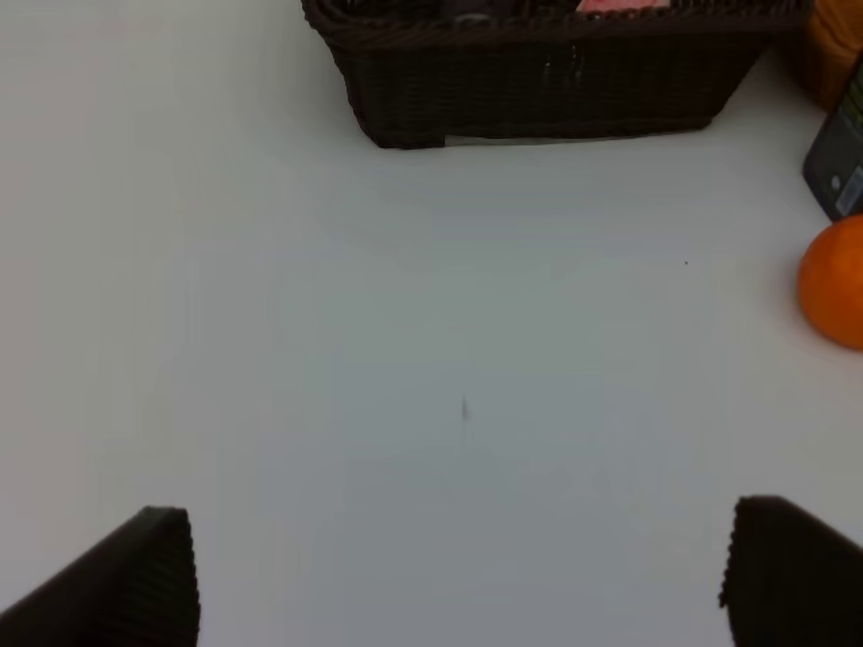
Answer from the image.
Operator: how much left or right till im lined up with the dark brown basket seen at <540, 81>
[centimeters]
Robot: 6.1 cm right.
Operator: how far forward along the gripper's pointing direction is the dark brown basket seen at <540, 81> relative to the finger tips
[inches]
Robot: About 16.3 in, forward only.
